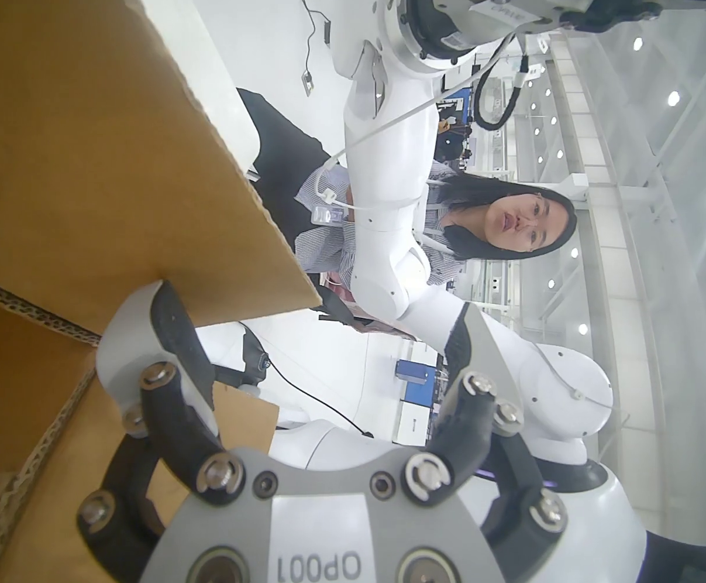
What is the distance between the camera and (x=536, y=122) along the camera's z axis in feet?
18.098

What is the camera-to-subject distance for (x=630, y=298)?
13.902ft

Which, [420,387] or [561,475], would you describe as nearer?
[561,475]

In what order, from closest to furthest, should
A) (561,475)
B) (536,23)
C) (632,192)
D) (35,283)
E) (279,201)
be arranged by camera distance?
(35,283) → (536,23) → (561,475) → (279,201) → (632,192)

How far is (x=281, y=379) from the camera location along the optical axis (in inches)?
65.75

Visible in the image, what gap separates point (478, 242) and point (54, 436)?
0.813m

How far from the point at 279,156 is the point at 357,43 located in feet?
1.897

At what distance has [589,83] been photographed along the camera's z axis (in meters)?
5.189

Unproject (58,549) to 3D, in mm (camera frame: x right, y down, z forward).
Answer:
(-140, 124, 106)

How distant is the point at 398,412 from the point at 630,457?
2.998m

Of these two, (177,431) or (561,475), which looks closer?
(177,431)

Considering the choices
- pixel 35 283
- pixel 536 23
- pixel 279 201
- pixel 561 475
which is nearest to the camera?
pixel 35 283

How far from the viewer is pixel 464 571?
1.93 inches

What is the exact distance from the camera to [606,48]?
15.915 feet

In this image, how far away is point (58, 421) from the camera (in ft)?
0.395

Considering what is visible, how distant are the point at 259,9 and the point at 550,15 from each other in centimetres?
174.2

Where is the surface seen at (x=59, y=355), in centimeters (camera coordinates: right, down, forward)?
(-16.5, 3.6, 13.7)

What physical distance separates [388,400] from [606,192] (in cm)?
510.2

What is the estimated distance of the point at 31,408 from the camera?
0.124 m

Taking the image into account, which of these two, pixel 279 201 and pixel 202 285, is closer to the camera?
pixel 202 285

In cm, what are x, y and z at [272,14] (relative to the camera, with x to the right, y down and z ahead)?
(-40.9, -142.5, 132.8)

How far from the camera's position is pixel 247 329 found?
0.943 meters

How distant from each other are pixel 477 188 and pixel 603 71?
23.444 ft
